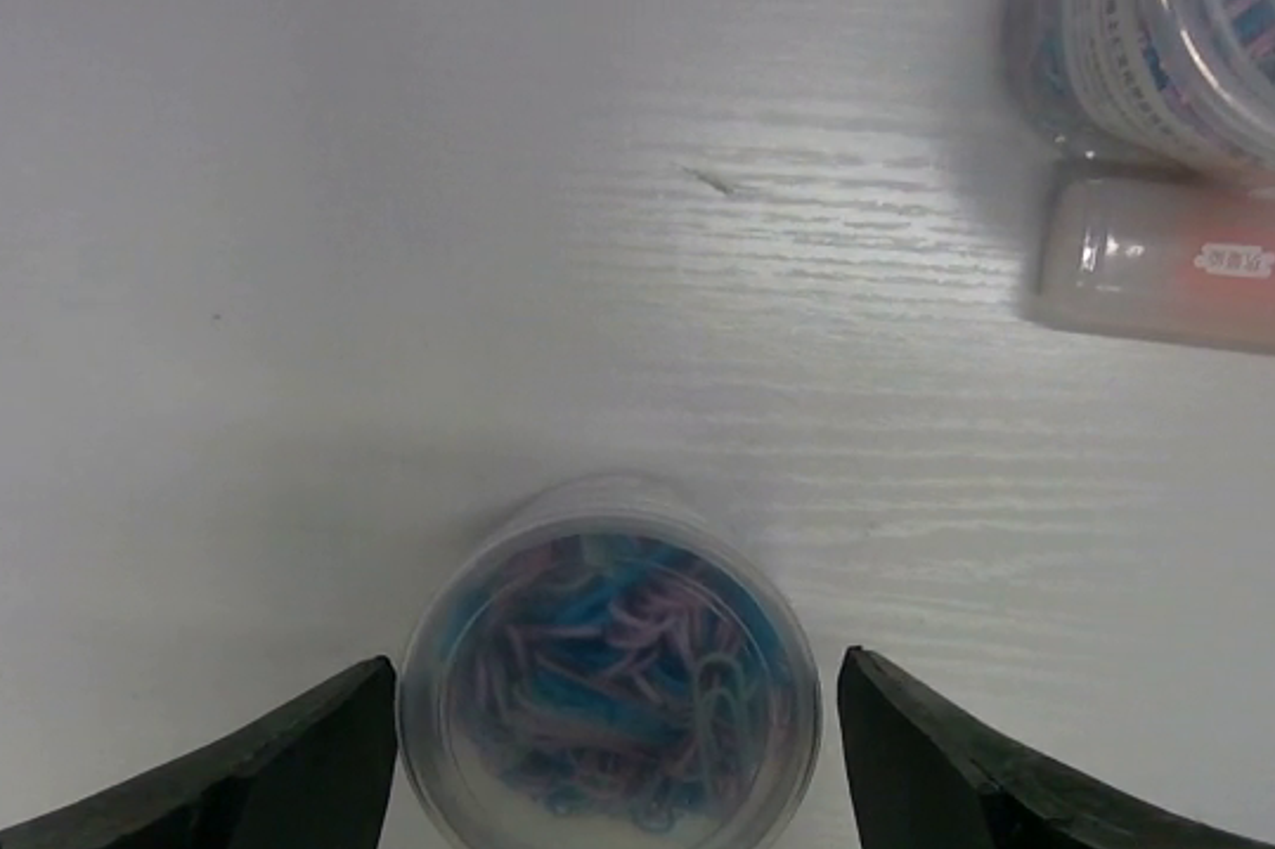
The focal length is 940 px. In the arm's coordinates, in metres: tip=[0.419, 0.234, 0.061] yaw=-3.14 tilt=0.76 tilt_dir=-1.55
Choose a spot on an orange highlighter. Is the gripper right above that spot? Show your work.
Orange highlighter: pixel (1148, 258)
Spot straight below the gripper: (617, 676)
Error right in the image ≈ 0.093 m
Error up in the image ≈ 0.069 m
Image right, in the arm's axes = (cos(yaw), sin(yaw)) = (cos(-3.14), sin(-3.14)) = (-1.000, -0.002)
Image up, in the arm's axes = (-sin(yaw), cos(yaw)) = (0.002, -1.000)
Move = error right × image right + error up × image up = 0.093 × (-1.000, -0.002) + 0.069 × (0.002, -1.000) = (-0.093, -0.069) m
Target = tip + move = (0.419, 0.234) + (-0.093, -0.069) = (0.326, 0.165) m
Length of the move = √((-0.093)² + (-0.069)²) = 0.116 m
Lined up (within 0.02 m)? 0.116 ≥ 0.02, so no
